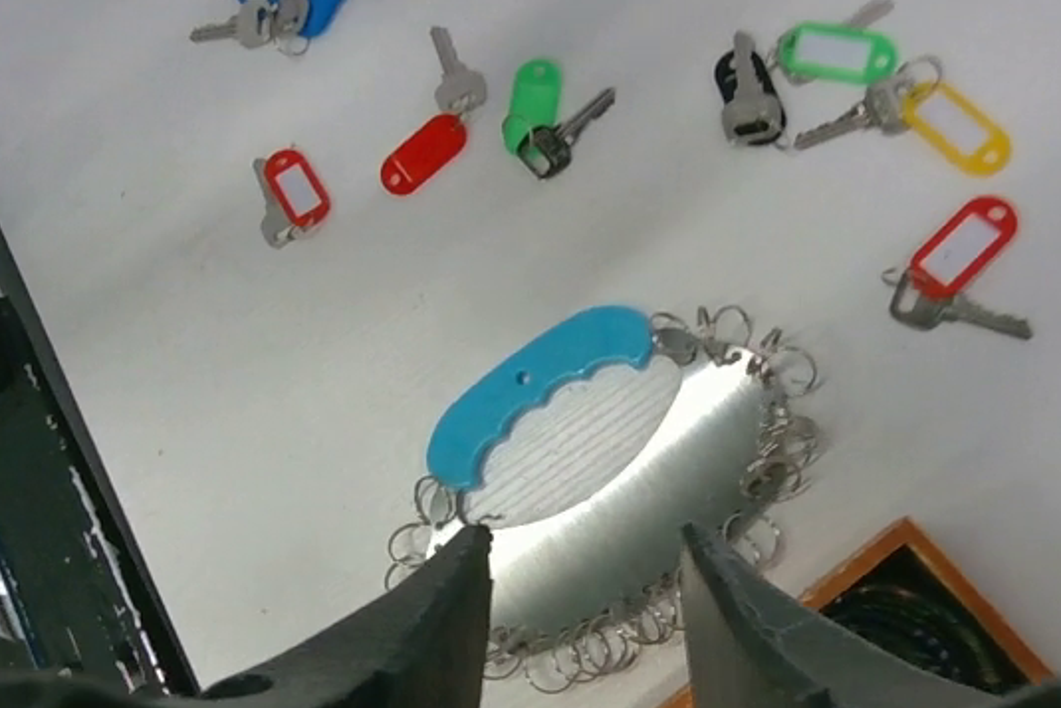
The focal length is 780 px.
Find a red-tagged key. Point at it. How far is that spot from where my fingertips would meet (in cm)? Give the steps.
Where the fingertips would meet: at (587, 538), depth: about 14.9 cm
Red-tagged key: at (419, 159), depth: about 37.0 cm
Forward = object depth - fingertip depth = 37.0 - 14.9 = 22.1 cm
Right of the fingertips: about -8.3 cm
Down from the fingertips: about -15.7 cm
Distance = sqrt(forward^2 + right^2 + down^2) = sqrt(22.1^2 + (-8.3)^2 + (-15.7)^2) = 28.4 cm
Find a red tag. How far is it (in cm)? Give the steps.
Pixel: (978, 231)
Opposite edges: (921, 289), (1006, 204)
Size in pixels = sqrt((1006 - 921)^2 + (289 - 204)^2) = 120 px
Actual size: about 4.7 cm
Depth = focal length * actual size / size in pixels = 780 * 4.7 / 120 = 30.6 cm
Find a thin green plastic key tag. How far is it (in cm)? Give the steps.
Pixel: (837, 52)
Opposite edges: (778, 48), (896, 59)
Size in pixels = sqrt((896 - 778)^2 + (59 - 48)^2) = 119 px
Actual size: about 4.9 cm
Depth = focal length * actual size / size in pixels = 780 * 4.9 / 119 = 32.1 cm
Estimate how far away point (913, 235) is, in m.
0.31
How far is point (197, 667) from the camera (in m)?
0.36
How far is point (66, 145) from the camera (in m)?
0.44
